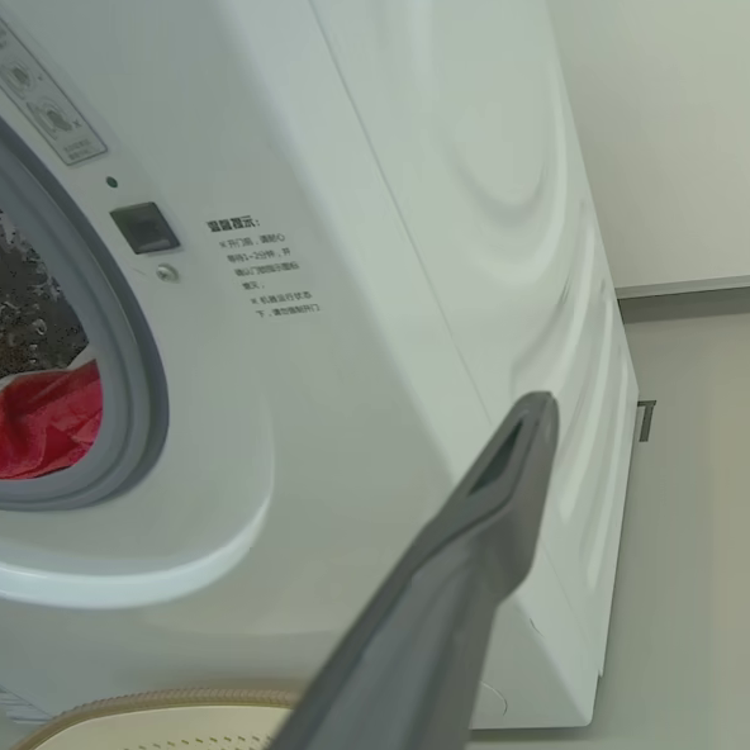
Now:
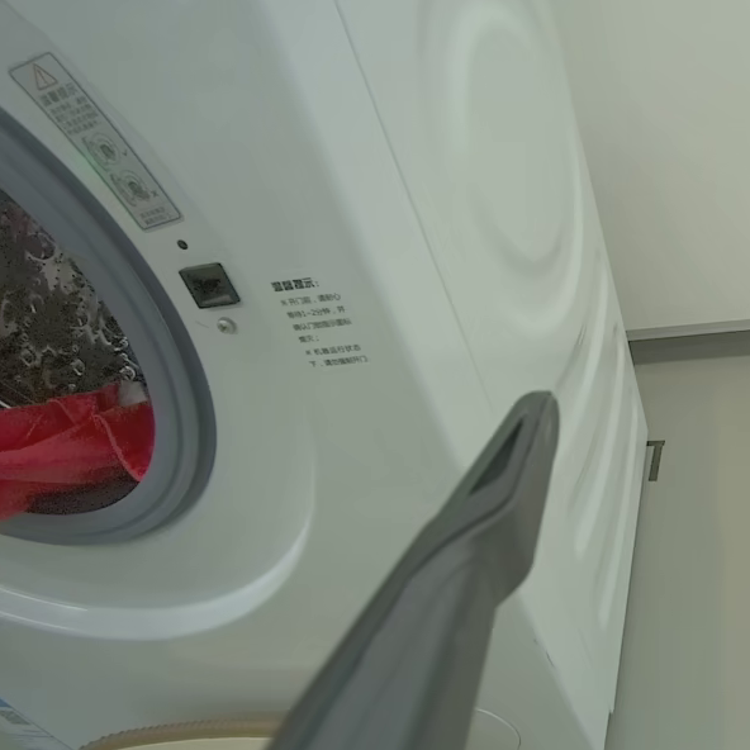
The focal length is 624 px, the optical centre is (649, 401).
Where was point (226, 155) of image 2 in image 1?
[146, 74]
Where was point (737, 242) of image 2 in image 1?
[731, 194]
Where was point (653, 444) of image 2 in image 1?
[643, 403]
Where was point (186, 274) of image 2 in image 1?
[119, 215]
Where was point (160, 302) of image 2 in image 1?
[93, 247]
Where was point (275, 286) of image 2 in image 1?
[212, 226]
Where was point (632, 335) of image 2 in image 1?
[622, 292]
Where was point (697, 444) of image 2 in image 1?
[688, 404]
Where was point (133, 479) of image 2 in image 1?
[86, 443]
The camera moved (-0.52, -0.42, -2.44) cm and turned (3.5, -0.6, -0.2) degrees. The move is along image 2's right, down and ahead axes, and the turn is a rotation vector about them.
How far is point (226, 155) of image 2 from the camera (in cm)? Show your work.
Same point in image 1: (146, 74)
Lens distortion: too large to triangulate
Depth by eye ≈ 24.4 cm
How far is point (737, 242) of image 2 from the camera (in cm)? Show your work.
Same point in image 1: (731, 194)
Lens distortion: small
Without the rotation = (731, 194) rotated by (-3.5, 0.6, 0.2) degrees = (737, 236)
Parallax in y = 236 - 242 = -6 px, too small to triangulate
Depth by eye ≈ 91.3 cm
